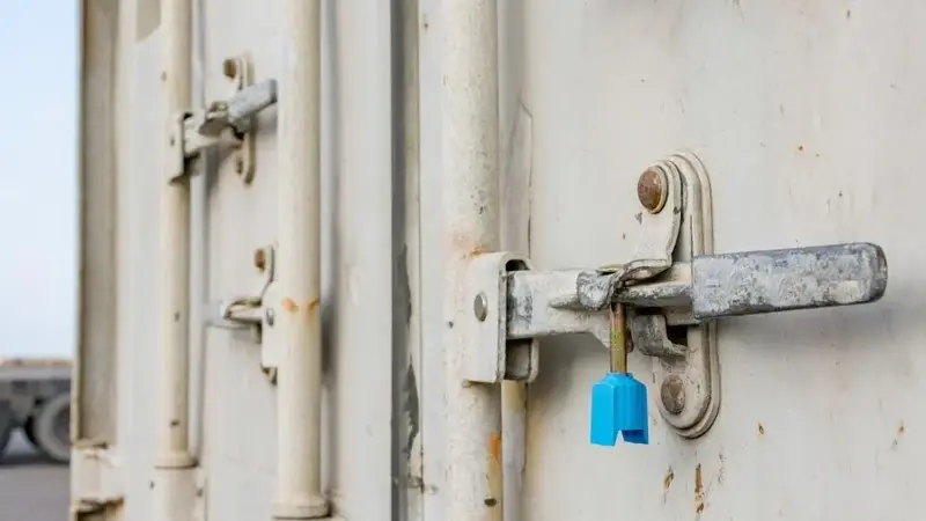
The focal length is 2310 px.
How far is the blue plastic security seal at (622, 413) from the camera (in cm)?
128.8
